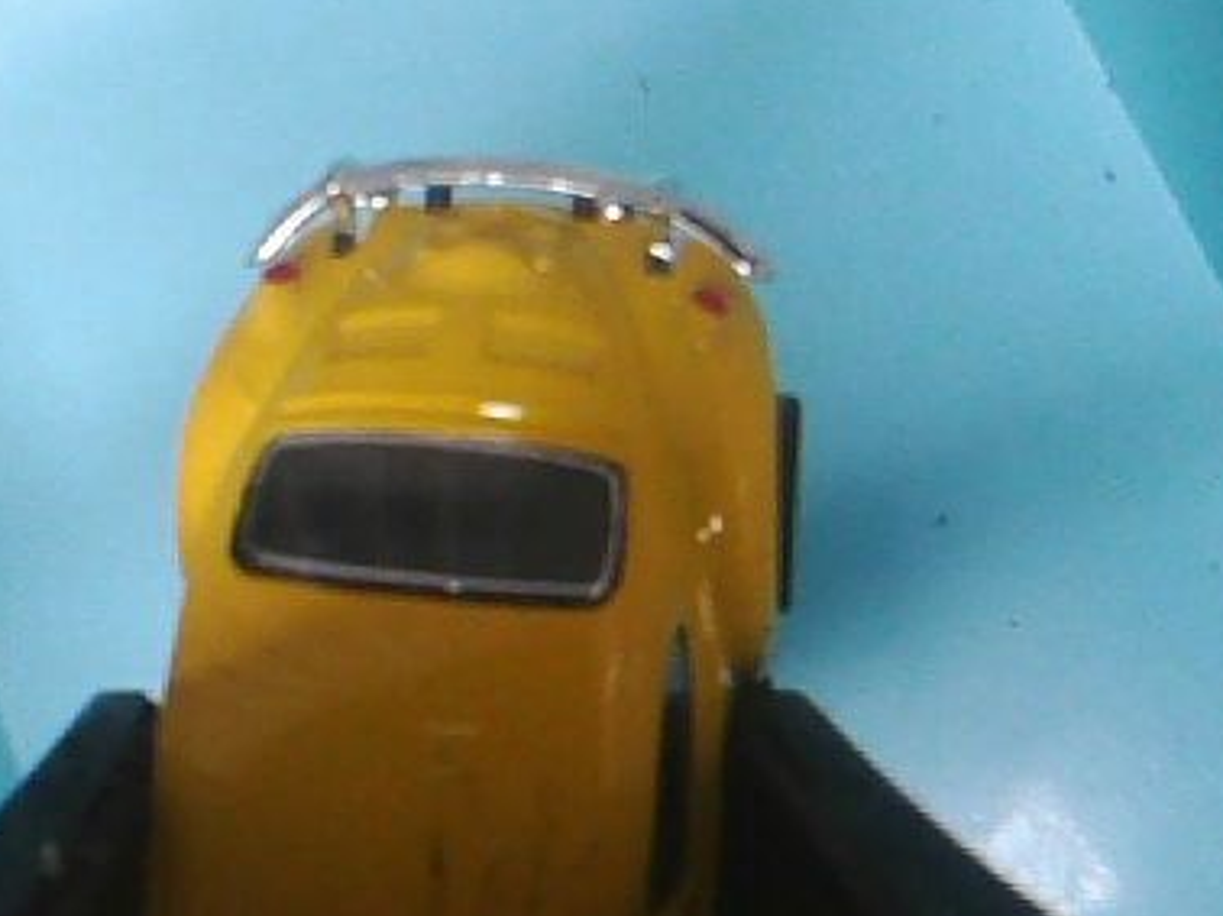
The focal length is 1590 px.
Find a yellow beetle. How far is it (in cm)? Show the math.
Position in the image: (444, 794)
Endpoints: (164, 708), (722, 751)
Apparent span = √((722 − 164)² + (751 − 708)²) = 560 px
True span ≈ 3.6 cm
Distance from the camera = focal length × true span / apparent span = 1590 × 3.6 / 560 = 10.2 cm
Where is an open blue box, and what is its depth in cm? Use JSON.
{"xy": [1088, 373], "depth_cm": 25.9}
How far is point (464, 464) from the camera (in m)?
0.098
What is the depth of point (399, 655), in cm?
9.6
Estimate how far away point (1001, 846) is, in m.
0.255
